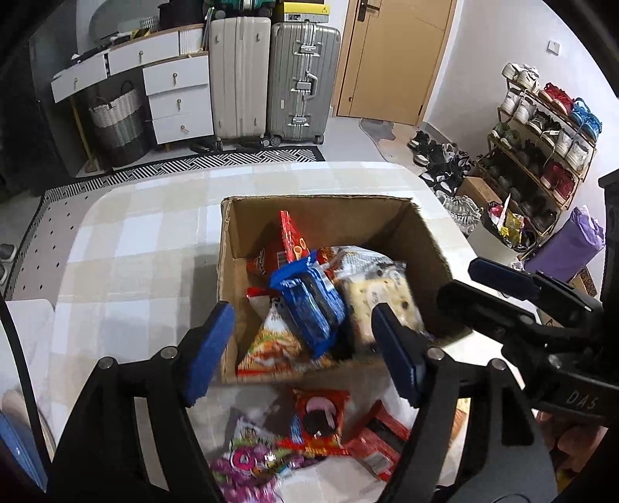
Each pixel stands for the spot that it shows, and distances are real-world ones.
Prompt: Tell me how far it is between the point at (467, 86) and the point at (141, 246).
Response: about 8 ft

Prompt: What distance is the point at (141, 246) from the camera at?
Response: about 1 ft

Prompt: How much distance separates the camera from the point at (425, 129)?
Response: about 6 ft

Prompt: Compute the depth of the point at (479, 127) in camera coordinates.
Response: about 4 ft

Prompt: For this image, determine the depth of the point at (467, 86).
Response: about 4 ft

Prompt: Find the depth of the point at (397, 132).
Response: about 6 ft

